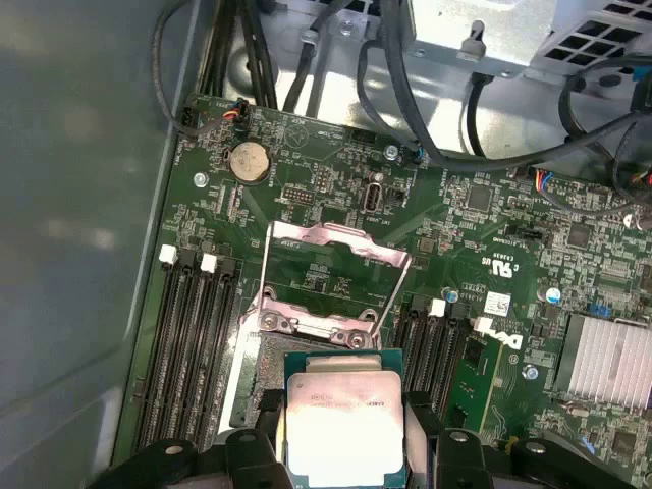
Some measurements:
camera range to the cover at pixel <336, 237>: 21.0 cm
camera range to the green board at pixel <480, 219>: 21.5 cm
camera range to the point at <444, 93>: 22.6 cm
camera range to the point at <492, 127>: 22.6 cm
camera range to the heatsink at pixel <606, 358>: 20.8 cm
